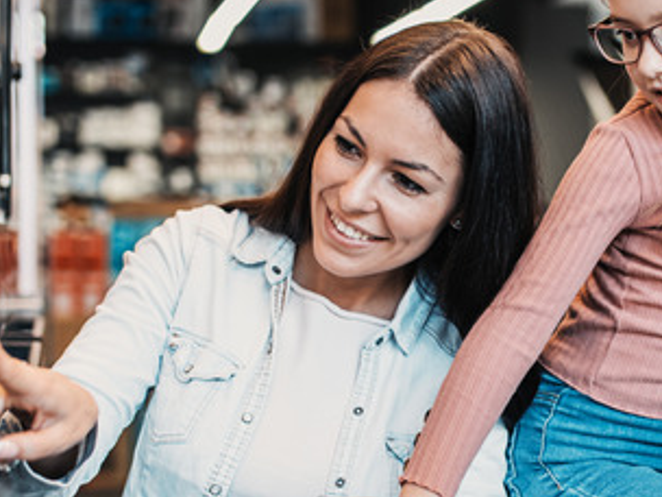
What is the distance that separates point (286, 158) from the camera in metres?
7.96

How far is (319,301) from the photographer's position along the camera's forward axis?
1692mm

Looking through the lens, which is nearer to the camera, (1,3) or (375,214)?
(375,214)

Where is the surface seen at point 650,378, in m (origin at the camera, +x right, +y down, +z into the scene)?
(0.39, 0.16, 1.59)

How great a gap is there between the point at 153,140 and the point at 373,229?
659 centimetres

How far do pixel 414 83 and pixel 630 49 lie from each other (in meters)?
0.27

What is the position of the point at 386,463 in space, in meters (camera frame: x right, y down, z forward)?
(0.07, 0.27, 1.66)

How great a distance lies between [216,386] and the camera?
1636 millimetres

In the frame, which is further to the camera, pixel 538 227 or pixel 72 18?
pixel 72 18

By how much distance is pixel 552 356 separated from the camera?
1.71 meters

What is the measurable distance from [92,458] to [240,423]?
22cm

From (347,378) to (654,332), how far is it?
1.28 ft

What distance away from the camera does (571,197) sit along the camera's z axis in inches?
61.2

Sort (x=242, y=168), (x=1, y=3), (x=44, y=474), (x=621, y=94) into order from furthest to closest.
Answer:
(x=242, y=168) → (x=621, y=94) → (x=1, y=3) → (x=44, y=474)

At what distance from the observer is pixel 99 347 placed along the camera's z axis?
156cm

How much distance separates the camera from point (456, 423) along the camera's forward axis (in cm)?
148

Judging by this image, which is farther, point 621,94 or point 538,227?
point 621,94

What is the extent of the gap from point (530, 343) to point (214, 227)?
17.4 inches

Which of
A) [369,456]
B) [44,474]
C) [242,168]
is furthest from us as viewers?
[242,168]

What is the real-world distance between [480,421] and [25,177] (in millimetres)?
2267

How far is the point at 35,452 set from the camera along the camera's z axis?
1.33m

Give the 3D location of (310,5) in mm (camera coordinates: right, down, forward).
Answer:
(-113, -1469, 8234)

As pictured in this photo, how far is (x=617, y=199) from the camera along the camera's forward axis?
61.1 inches
